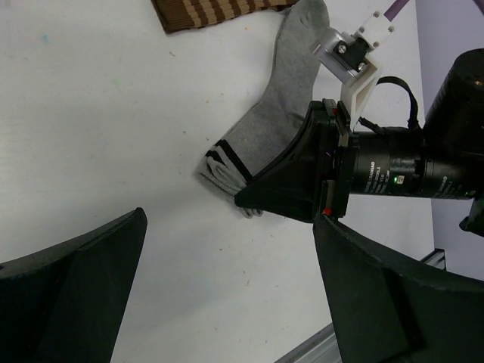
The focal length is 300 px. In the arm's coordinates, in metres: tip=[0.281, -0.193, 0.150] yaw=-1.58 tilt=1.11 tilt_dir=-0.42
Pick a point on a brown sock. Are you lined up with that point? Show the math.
Brown sock: pixel (178, 14)
Spot straight below the gripper: (133, 213)
Offset right in the image ≈ 0.028 m
Offset up in the image ≈ 0.188 m
Image right, in the arm's axes = (cos(yaw), sin(yaw)) = (cos(-1.58), sin(-1.58)) = (-0.009, -1.000)
Image up, in the arm's axes = (-sin(yaw), cos(yaw)) = (1.000, -0.009)
Move = offset right × image right + offset up × image up = 0.028 × (-0.009, -1.000) + 0.188 × (1.000, -0.009) = (0.188, -0.030) m
Goal = tip + move = (0.281, -0.193) + (0.188, -0.030) = (0.469, -0.223) m
Length of the move = √(0.188² + (-0.030)²) = 0.190 m
Lined up (within 0.02 m)? 0.190 ≥ 0.02, so no
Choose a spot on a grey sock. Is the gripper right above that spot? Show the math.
Grey sock: pixel (268, 128)
Spot straight below the gripper: (133, 213)
Offset right in the image ≈ 0.153 m
Offset up in the image ≈ 0.101 m
Image right, in the arm's axes = (cos(yaw), sin(yaw)) = (cos(-1.58), sin(-1.58)) = (-0.009, -1.000)
Image up, in the arm's axes = (-sin(yaw), cos(yaw)) = (1.000, -0.009)
Move = offset right × image right + offset up × image up = 0.153 × (-0.009, -1.000) + 0.101 × (1.000, -0.009) = (0.100, -0.154) m
Goal = tip + move = (0.281, -0.193) + (0.100, -0.154) = (0.381, -0.347) m
Length of the move = √(0.100² + (-0.154)²) = 0.184 m
Lined up (within 0.02 m)? 0.184 ≥ 0.02, so no
